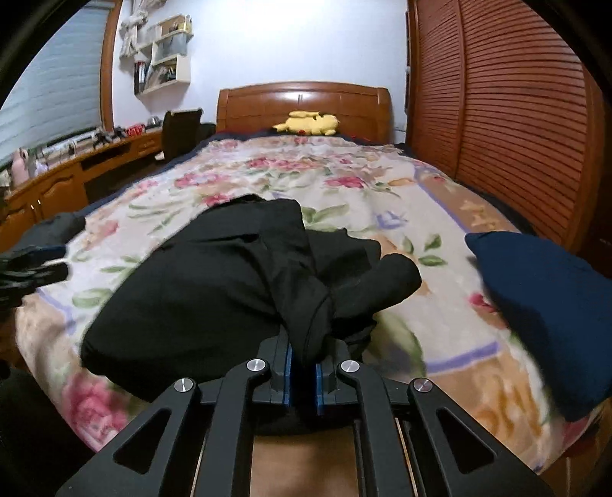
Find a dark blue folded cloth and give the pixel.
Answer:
(542,306)

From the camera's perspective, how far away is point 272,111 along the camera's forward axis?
166.0 cm

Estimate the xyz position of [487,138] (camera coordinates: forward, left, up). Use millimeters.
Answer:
(510, -584, 365)

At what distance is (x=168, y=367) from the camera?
0.109m

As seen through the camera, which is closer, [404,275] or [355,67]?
[404,275]

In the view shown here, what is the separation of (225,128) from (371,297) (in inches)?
80.89

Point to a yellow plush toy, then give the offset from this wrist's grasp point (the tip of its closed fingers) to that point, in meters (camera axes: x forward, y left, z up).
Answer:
(308, 123), offset (1.378, -0.029, 0.966)

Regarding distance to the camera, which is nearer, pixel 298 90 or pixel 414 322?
pixel 414 322

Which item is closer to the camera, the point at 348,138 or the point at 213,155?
the point at 213,155

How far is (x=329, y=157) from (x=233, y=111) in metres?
1.293

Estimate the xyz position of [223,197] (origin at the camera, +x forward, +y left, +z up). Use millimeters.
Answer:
(548, 199, 137)

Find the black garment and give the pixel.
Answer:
(199, 287)

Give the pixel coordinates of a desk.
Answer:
[57, 184]

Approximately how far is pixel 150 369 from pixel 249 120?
6.568 feet

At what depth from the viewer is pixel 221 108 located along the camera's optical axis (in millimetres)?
1666

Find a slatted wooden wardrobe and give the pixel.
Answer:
[516,114]

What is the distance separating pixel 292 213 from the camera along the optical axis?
0.698 feet

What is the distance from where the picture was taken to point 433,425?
0.148ft

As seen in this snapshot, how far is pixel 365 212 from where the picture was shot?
17.56 inches

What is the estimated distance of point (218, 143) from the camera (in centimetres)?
143.4

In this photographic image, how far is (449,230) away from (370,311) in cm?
32.9

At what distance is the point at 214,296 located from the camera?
0.429 feet
